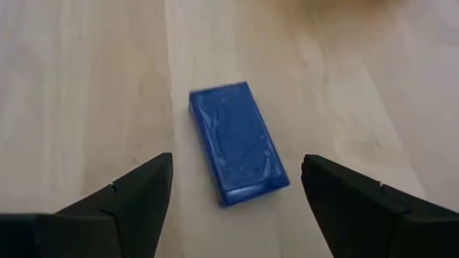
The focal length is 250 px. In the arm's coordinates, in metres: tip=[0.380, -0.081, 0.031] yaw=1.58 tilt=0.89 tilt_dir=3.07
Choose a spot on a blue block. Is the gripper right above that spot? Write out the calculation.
Blue block: pixel (238, 141)
Spot straight below the gripper: (231, 171)
Gap right in the picture ≈ 0.004 m
Gap up in the picture ≈ 0.016 m
Picture right, in the arm's axes = (cos(yaw), sin(yaw)) = (cos(1.58), sin(1.58)) = (-0.009, 1.000)
Picture up, in the arm's axes = (-sin(yaw), cos(yaw)) = (-1.000, -0.009)
Move = gap right * picture right + gap up * picture up = 0.004 * (-0.009, 1.000) + 0.016 * (-1.000, -0.009) = (-0.016, 0.004) m
Goal = tip + move = (0.380, -0.081) + (-0.016, 0.004) = (0.364, -0.077) m
Distance to move = sqrt((-0.016)^2 + 0.004^2) = 0.016 m
Lined up (within 0.02 m)? 0.016 < 0.02, so yes
